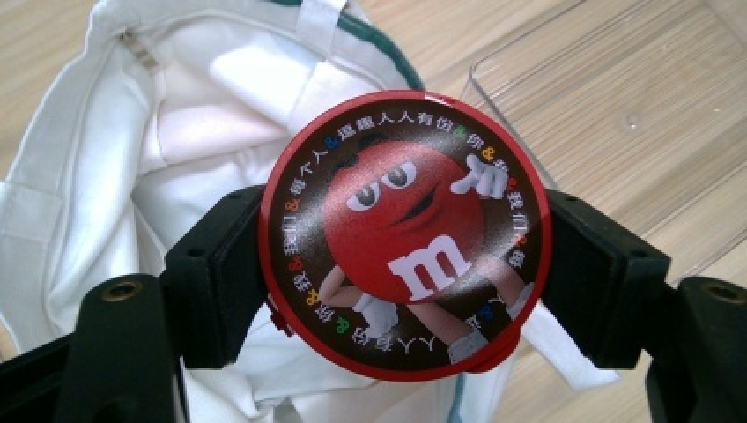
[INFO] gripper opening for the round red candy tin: 5.8 cm.
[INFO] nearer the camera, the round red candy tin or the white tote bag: The round red candy tin.
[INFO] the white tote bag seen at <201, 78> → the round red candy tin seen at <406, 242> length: 24.9 cm.
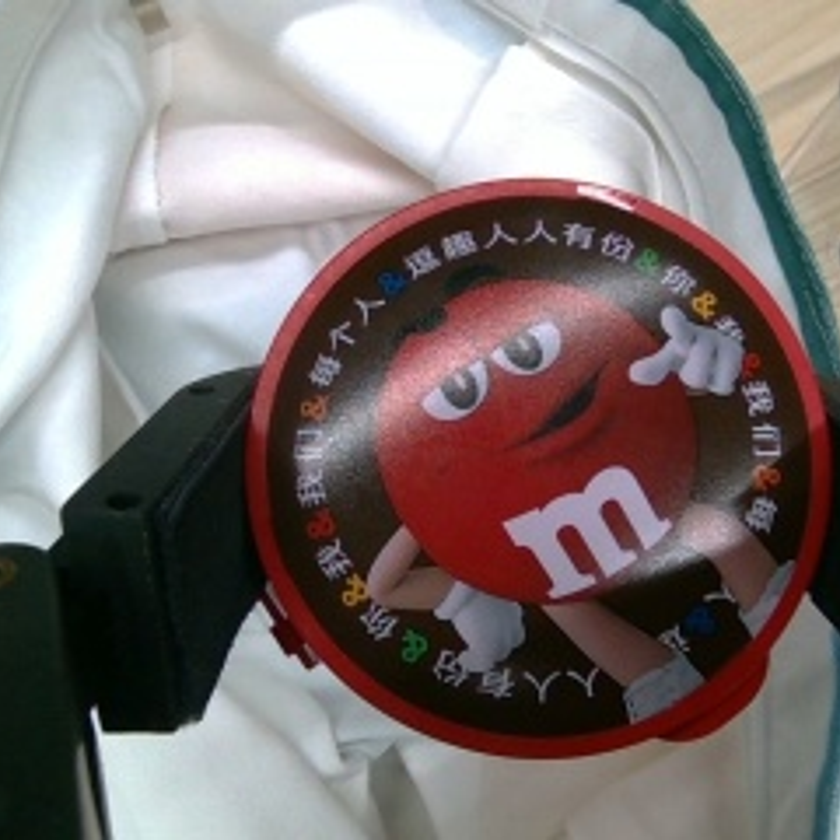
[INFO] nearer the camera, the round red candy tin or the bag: The round red candy tin.
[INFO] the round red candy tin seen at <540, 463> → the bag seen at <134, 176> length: 20.7 cm.
